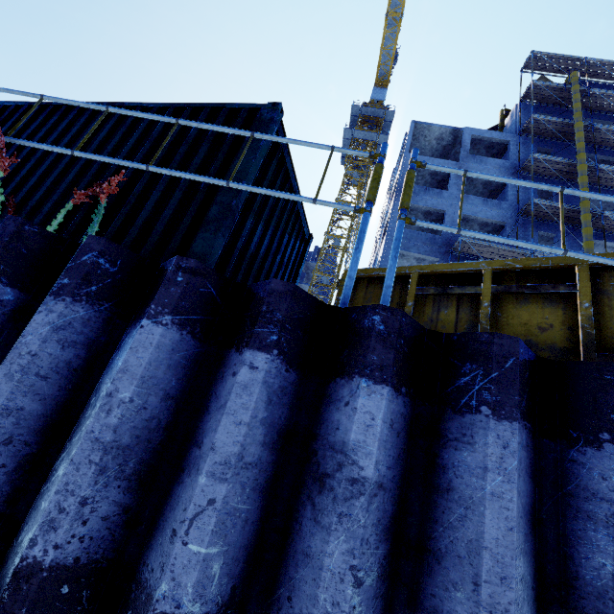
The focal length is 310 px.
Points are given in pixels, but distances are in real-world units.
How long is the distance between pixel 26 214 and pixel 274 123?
9.52 feet

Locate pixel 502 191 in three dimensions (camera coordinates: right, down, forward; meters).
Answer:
(15.08, -8.93, 23.72)

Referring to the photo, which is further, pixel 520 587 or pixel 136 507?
pixel 136 507

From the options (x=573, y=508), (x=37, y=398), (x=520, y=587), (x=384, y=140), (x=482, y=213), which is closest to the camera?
(x=520, y=587)

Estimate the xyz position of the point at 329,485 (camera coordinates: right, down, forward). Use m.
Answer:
(0.08, 0.66, 1.14)

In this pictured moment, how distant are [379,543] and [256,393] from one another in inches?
27.3

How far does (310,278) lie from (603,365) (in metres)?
52.0

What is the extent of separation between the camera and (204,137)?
3.47 meters

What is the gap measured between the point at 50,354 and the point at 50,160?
366 cm

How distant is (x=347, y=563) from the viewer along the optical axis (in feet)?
3.35

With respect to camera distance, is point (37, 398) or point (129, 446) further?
point (37, 398)

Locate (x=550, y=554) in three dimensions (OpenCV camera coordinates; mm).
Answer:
(896, 910, 1131)

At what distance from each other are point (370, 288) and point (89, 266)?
10.8 ft

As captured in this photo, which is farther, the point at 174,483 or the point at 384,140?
the point at 384,140

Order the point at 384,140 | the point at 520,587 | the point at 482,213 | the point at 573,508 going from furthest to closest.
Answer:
the point at 384,140, the point at 482,213, the point at 573,508, the point at 520,587

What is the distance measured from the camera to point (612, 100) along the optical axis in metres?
23.4

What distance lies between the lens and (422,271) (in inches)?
150

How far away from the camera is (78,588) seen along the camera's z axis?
1082mm

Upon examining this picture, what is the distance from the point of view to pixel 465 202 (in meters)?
21.4

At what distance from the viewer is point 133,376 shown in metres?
1.28

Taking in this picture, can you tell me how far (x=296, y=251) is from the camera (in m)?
5.19

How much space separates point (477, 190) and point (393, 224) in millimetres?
9053

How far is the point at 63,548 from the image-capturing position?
1071 millimetres
